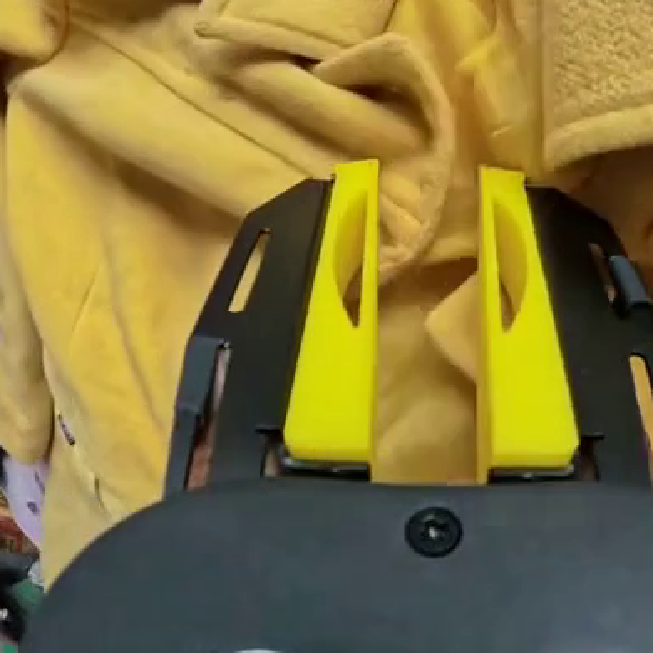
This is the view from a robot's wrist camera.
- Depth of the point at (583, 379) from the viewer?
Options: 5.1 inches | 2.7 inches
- 2.7 inches
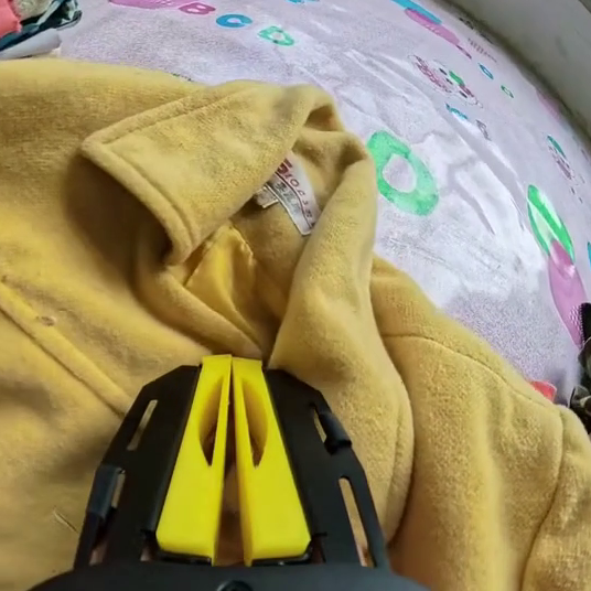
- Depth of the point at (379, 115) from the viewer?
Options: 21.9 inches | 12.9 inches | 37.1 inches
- 12.9 inches
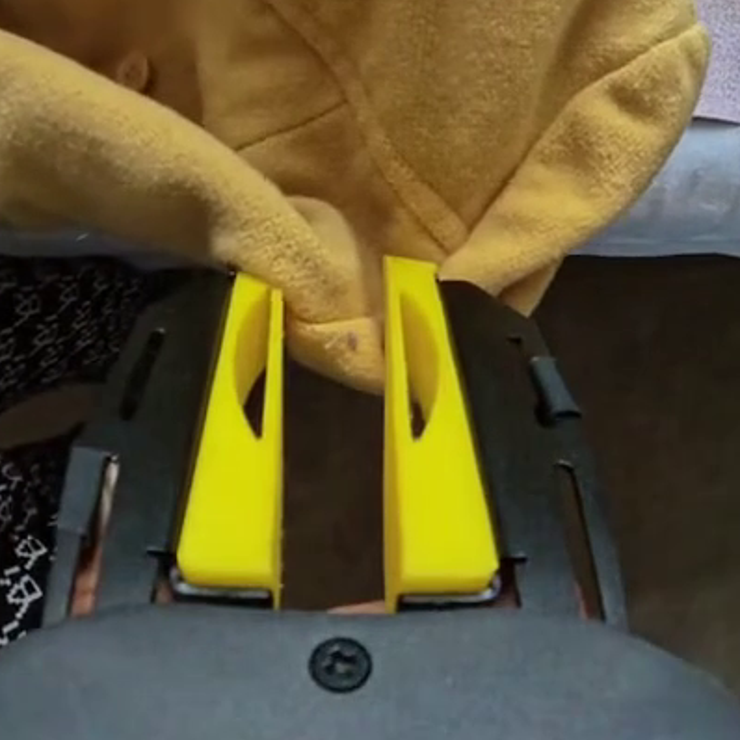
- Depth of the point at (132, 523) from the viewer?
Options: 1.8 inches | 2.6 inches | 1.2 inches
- 2.6 inches
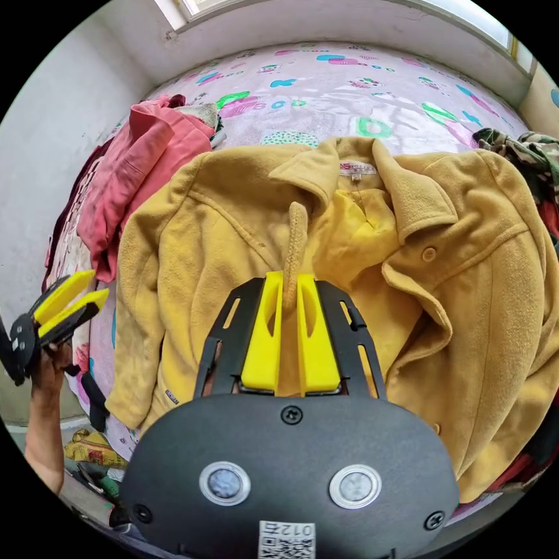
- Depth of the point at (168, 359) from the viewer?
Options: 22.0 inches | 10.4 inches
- 10.4 inches
